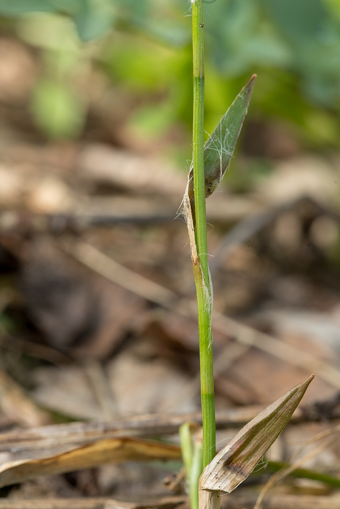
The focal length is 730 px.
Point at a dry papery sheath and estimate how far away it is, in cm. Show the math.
Position in the image: (251, 443)
Opposite edges: (204, 489), (313, 375)
Span in the image = √((313 - 204)² + (489 - 375)²) = 158 px
Actual span ≈ 2.4 cm
Depth = focal length × actual span / span in the image = 730 × 2.4 / 158 = 11.1 cm
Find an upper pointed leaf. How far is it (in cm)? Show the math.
Position in the image: (224, 141)
Opposite edges: (192, 203), (254, 74)
Span in the image = √((254 - 192)² + (203 - 74)²) = 143 px
Actual span ≈ 2.2 cm
Depth = focal length × actual span / span in the image = 730 × 2.2 / 143 = 11.2 cm
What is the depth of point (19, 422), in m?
0.158
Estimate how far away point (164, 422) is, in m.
0.144
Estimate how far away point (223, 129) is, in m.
0.112
